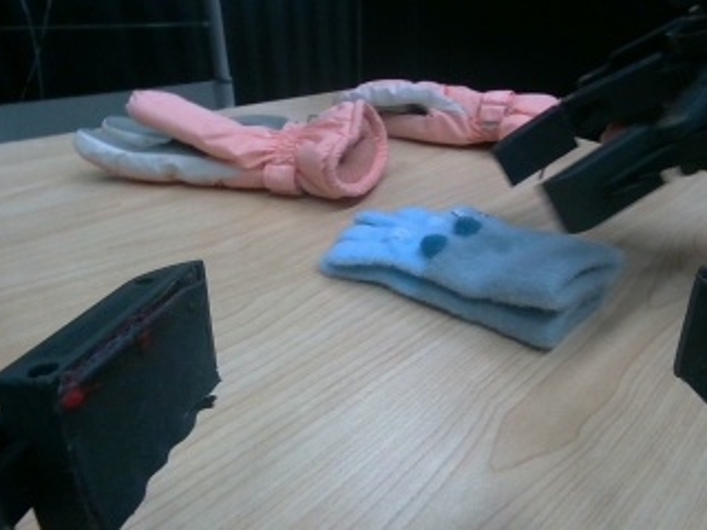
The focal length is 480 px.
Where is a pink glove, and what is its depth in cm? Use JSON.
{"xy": [434, 113], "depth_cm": 41.4}
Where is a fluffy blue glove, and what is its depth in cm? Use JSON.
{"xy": [518, 279], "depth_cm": 19.7}
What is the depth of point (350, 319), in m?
0.215
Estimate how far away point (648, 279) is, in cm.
25.2
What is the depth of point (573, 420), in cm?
16.9
